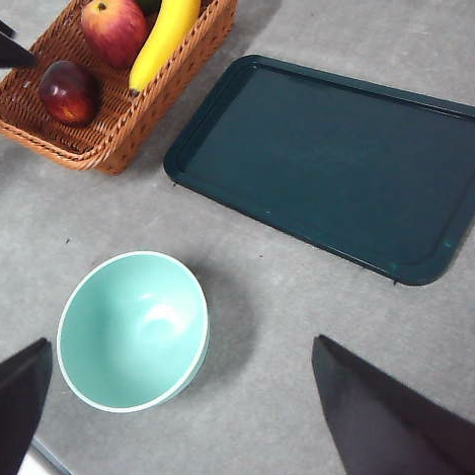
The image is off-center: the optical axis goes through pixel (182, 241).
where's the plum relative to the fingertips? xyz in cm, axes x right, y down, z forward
-12.0, -18.6, 35.5
